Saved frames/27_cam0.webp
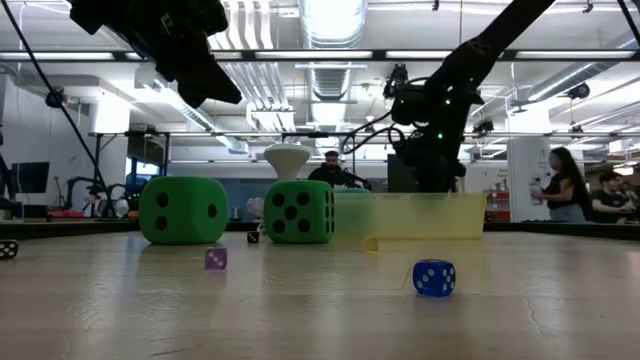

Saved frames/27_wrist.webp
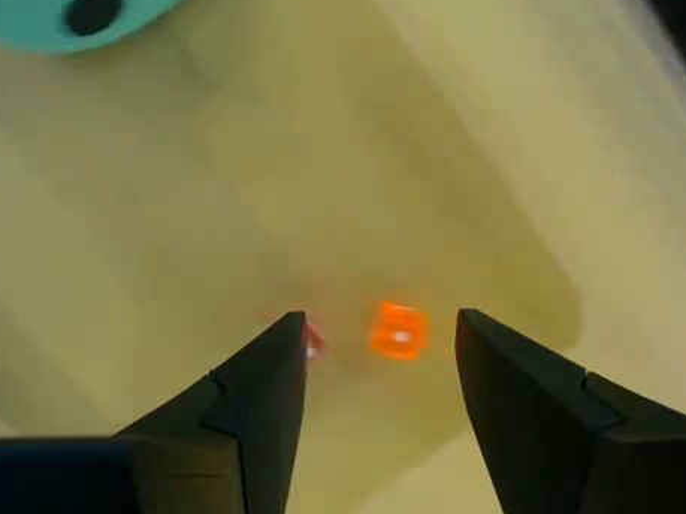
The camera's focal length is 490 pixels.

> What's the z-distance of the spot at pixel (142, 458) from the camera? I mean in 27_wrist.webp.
0.037m.
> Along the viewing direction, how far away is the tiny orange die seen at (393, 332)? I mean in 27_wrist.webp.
0.158m.
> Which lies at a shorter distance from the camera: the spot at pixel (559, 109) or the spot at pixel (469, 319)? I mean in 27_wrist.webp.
The spot at pixel (469, 319).
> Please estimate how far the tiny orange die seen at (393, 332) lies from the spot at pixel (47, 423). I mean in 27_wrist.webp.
0.113m.
